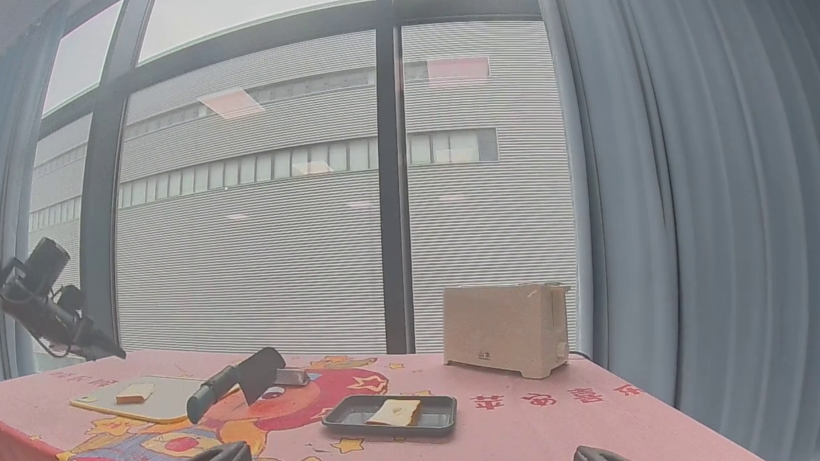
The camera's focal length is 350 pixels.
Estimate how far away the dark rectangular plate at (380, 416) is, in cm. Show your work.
Actual span ≈ 16.3 cm
Opposite edges: (324, 415), (455, 418)
Span in pixels = sqrt((455 - 324)^2 + (418 - 415)^2) = 131 px
Depth = focal length * actual span / span in pixels = 350 * 16.3 / 131 = 43.5 cm
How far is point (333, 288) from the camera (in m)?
1.226
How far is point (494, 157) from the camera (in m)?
1.110
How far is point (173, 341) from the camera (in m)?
1.330
